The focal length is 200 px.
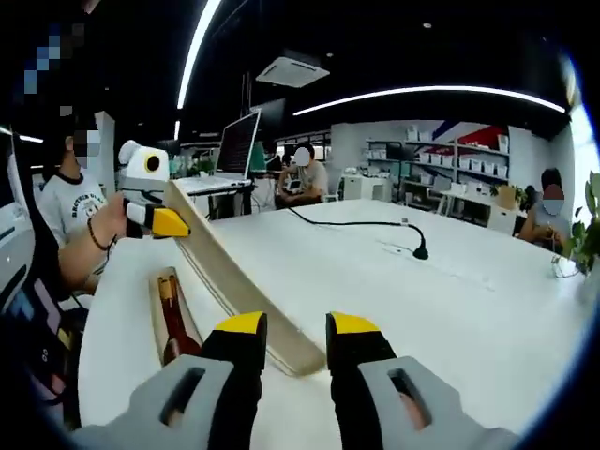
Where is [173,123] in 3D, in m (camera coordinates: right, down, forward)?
(-3.225, -2.661, 3.933)

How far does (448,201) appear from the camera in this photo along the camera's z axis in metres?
2.49

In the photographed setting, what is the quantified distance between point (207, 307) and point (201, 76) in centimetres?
393.2

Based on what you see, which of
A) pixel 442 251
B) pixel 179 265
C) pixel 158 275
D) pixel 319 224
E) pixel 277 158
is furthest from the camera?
pixel 277 158

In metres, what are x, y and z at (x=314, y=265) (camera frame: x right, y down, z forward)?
(0.030, 0.072, 0.343)

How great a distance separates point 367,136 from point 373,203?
4.65 m

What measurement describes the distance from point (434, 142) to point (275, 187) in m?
3.83

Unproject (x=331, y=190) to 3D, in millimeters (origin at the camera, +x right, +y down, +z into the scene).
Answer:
(412, -415, 2353)

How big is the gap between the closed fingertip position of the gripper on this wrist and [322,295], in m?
0.14

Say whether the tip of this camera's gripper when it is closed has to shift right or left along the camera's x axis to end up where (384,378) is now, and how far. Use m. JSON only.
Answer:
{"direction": "right", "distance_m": 0.018}

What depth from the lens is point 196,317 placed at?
0.656 ft

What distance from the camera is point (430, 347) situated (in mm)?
150

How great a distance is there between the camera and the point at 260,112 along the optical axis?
0.56 metres

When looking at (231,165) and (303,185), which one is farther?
(303,185)

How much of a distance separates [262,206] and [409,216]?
1559 mm

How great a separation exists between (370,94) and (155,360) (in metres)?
4.25

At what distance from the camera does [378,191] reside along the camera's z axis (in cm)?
342.2

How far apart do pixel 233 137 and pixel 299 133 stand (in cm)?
553.1

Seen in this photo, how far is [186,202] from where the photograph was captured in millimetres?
162

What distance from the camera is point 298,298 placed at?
254mm

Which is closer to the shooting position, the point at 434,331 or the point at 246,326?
the point at 246,326

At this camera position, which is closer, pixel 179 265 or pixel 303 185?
pixel 179 265

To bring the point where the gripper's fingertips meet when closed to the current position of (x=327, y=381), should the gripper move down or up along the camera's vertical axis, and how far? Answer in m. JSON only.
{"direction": "down", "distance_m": 0.082}

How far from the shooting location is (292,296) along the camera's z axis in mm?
257

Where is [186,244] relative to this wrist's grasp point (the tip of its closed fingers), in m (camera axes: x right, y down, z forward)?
(-0.120, -0.037, 0.043)

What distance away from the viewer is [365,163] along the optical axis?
486.1cm

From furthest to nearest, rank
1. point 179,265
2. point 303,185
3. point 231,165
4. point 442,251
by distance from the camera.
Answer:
1. point 303,185
2. point 231,165
3. point 442,251
4. point 179,265
